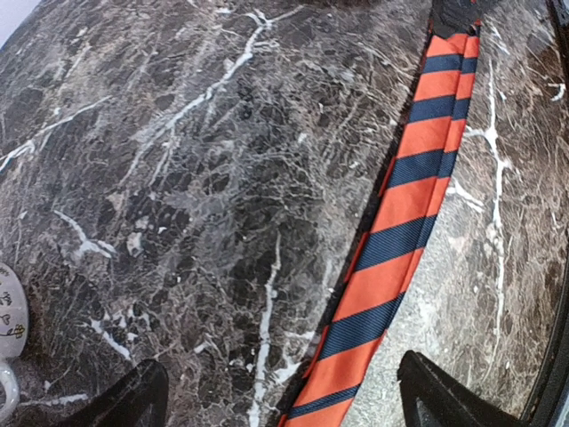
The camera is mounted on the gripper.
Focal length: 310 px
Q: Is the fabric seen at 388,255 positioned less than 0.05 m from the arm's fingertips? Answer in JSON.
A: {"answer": false}
